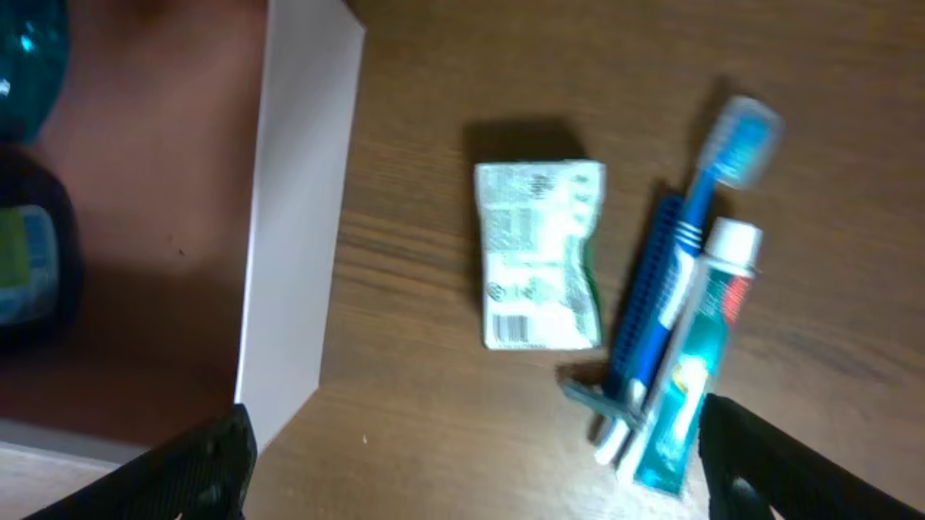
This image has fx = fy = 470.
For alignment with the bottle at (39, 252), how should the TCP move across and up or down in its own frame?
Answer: Left: 0.208 m, then down: 0.021 m.
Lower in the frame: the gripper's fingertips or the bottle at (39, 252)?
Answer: The gripper's fingertips.
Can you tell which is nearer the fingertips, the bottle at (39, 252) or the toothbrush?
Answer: The toothbrush.
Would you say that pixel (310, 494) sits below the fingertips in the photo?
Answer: Yes.
